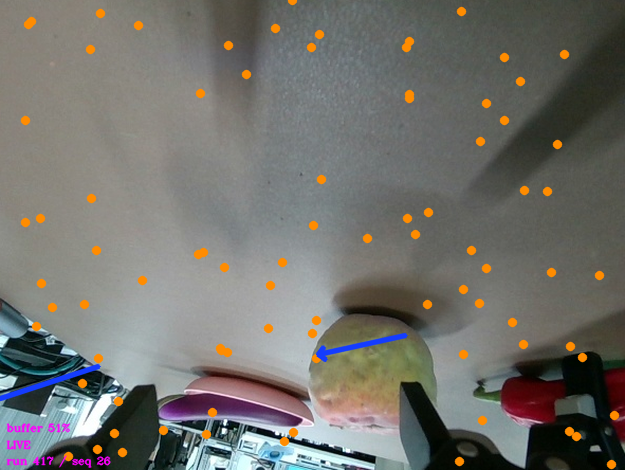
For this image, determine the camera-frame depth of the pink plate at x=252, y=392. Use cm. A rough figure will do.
54 cm.
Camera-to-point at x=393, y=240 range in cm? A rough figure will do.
18 cm.
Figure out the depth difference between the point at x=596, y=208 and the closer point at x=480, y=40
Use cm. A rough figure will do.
4 cm.
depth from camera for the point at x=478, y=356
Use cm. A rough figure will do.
28 cm.
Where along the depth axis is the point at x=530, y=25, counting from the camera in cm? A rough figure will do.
9 cm.
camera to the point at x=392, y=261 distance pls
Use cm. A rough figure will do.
20 cm.
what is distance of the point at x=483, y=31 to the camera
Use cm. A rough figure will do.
10 cm.
